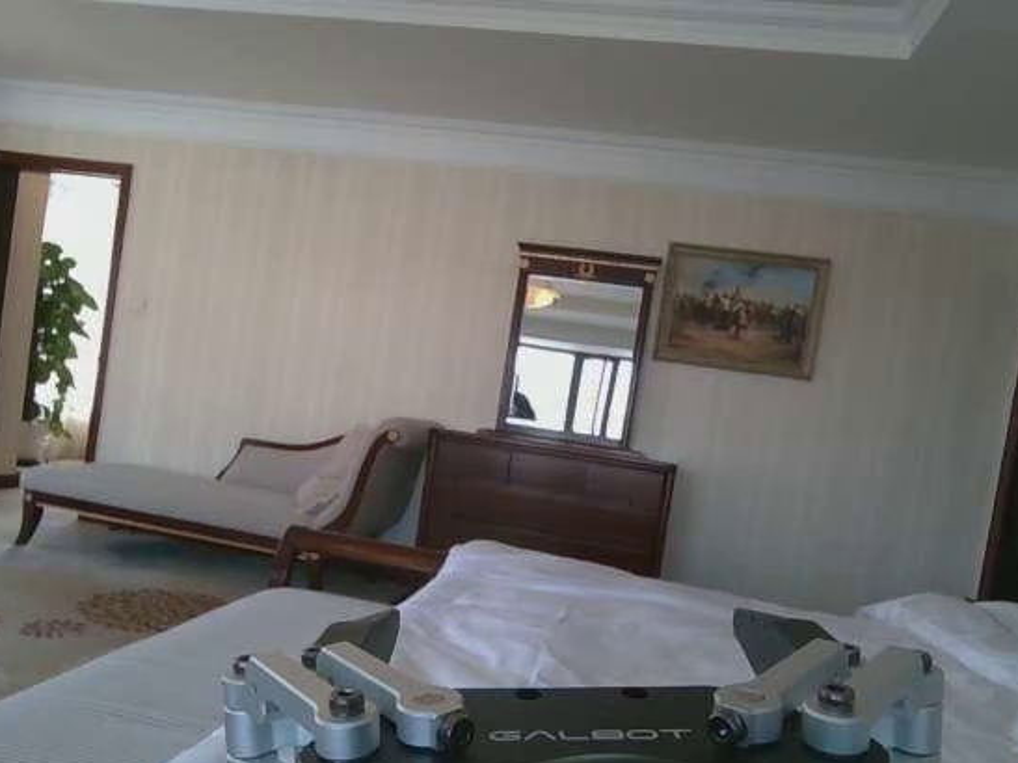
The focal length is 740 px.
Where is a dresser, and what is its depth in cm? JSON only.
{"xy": [544, 497], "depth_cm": 337.7}
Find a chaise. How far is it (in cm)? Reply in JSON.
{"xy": [211, 494], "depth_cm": 355.3}
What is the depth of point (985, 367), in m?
3.535
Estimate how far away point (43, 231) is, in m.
4.626
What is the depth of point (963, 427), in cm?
355.4
